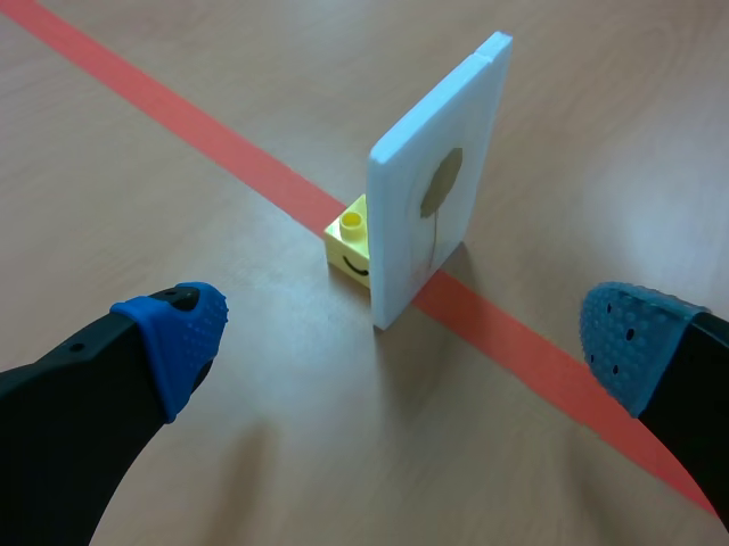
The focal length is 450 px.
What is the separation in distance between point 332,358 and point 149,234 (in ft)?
0.290

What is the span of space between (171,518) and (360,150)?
0.154 m

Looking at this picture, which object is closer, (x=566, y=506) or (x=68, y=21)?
(x=566, y=506)

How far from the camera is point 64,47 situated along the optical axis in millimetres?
228

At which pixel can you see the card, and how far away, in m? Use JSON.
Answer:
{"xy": [437, 187], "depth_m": 0.122}

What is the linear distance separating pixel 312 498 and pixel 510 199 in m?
0.137

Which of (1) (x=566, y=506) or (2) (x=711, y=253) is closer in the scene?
(1) (x=566, y=506)

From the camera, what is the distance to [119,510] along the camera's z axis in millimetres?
128

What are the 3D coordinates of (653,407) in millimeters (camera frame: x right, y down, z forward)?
(57, 25, 88)

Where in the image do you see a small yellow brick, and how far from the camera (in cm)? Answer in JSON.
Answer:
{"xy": [352, 243], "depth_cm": 15.3}

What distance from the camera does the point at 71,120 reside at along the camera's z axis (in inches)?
8.00

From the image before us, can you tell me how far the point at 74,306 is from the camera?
15.8 centimetres

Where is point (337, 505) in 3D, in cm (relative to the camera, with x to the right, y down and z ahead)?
(-0.9, 6.6, 13.0)

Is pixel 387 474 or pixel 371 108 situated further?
pixel 371 108

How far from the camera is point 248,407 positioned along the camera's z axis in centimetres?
14.3

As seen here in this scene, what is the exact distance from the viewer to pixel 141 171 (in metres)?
0.189

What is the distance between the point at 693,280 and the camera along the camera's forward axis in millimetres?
170

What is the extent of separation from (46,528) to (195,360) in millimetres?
41

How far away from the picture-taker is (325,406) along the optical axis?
0.144 metres
